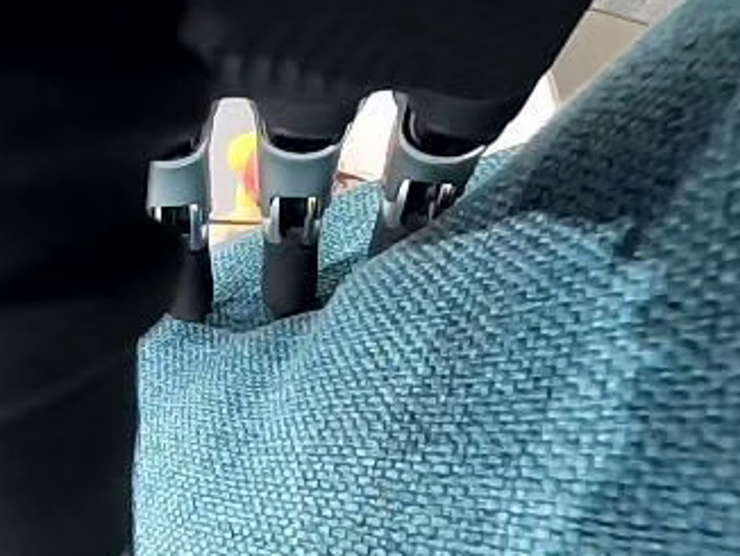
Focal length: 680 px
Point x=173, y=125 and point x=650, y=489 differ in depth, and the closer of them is point x=173, y=125.
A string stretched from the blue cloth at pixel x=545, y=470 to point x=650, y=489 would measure 0.5 in.
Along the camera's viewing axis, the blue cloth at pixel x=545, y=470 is 3.9 in out.
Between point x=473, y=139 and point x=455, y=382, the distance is 1.5 in.
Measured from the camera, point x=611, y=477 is 3.7 in away.
